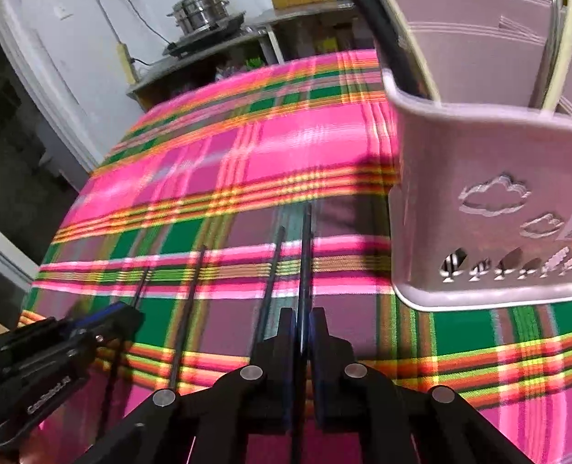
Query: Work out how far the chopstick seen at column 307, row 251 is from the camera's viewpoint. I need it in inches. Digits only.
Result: 6.7
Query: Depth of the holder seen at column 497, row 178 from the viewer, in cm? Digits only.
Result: 6.4
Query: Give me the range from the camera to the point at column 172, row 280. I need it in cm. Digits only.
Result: 20.0
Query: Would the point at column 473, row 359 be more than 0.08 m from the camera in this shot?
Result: yes
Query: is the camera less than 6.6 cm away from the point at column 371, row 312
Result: no
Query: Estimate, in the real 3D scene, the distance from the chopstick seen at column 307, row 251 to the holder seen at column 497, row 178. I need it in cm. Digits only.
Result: 12.1
